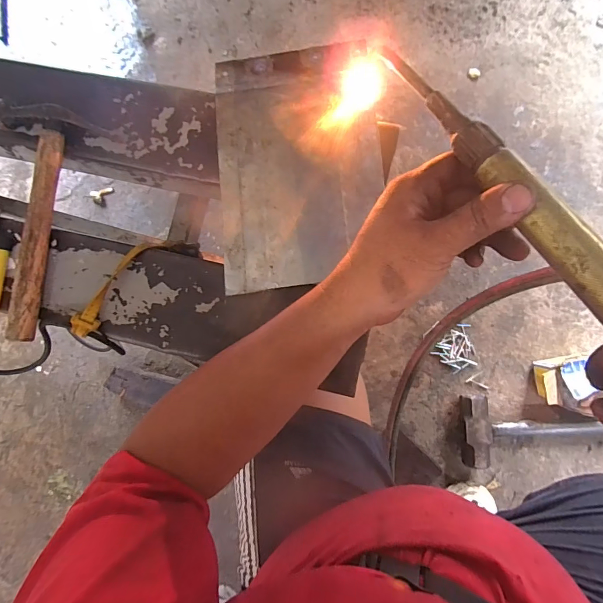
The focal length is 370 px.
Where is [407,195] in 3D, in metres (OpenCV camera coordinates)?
(0.072, -0.072, 0.254)

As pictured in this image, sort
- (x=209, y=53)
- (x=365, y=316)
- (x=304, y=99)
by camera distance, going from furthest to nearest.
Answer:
(x=209, y=53) > (x=304, y=99) > (x=365, y=316)

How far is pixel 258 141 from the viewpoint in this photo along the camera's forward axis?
1.229 feet

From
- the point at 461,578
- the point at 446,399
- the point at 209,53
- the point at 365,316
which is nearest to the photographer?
the point at 365,316

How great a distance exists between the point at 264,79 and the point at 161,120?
4.58 inches

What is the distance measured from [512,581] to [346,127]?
42.3 centimetres

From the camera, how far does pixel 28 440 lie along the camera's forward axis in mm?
865

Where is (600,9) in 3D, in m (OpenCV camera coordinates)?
(0.671, -0.657, 0.837)

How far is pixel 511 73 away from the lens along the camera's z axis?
2.794 feet

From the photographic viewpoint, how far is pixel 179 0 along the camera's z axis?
3.169 feet

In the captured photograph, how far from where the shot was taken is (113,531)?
24.6 cm

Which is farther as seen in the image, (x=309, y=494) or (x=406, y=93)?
(x=406, y=93)

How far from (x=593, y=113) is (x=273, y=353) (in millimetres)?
968

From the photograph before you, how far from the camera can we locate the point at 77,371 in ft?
2.862

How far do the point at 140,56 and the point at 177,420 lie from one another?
40.73 inches

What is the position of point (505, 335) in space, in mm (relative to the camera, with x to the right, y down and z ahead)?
(446, 75, 816)

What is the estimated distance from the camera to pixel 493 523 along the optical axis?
1.260 feet

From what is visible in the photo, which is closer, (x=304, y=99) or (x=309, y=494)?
(x=304, y=99)

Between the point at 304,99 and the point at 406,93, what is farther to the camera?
the point at 406,93

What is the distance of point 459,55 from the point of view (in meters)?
0.868

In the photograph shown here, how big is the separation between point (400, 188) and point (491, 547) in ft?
1.069

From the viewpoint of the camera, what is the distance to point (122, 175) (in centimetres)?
41.4

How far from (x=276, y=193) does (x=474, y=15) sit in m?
0.871
